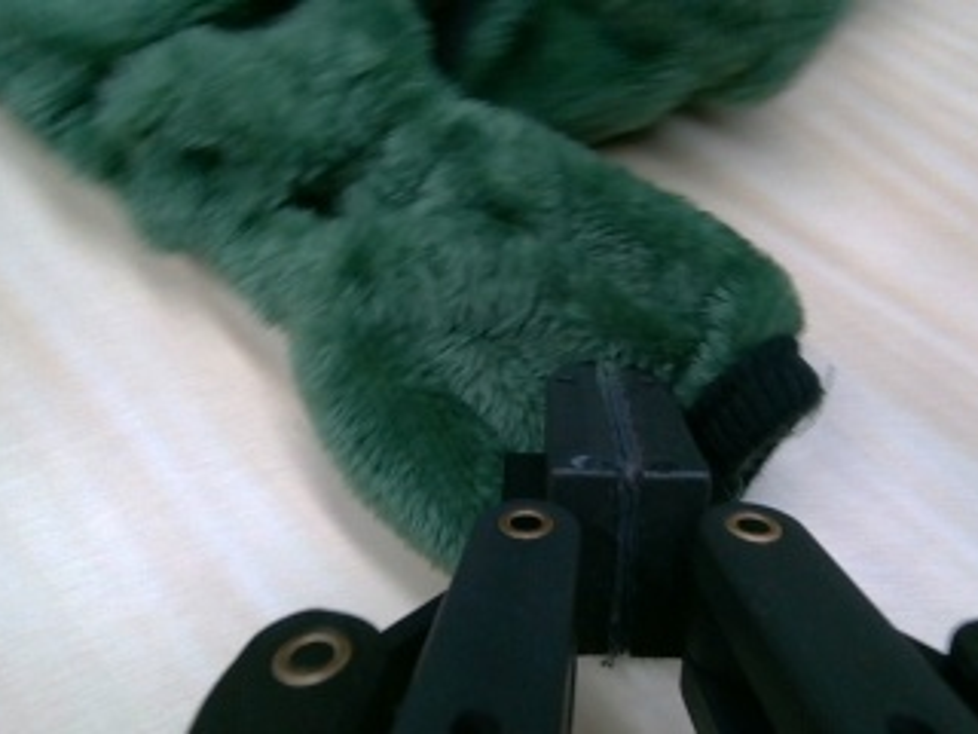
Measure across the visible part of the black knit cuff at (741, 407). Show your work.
True size ≈ 1.1 cm
Endpoints: (713, 383), (780, 441)
Apparent size = √((780 - 713)² + (441 - 383)²) = 89 px
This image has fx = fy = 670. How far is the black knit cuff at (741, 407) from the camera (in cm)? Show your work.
Depth = focal length × true size / apparent size = 670 × 1.1 / 89 = 8.3 cm
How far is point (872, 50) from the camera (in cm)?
15.7
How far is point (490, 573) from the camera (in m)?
0.062
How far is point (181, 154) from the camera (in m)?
0.108
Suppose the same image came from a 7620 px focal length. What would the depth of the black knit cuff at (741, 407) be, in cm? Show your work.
Depth = focal length × true size / apparent size = 7620 × 1.1 / 89 = 94.2 cm
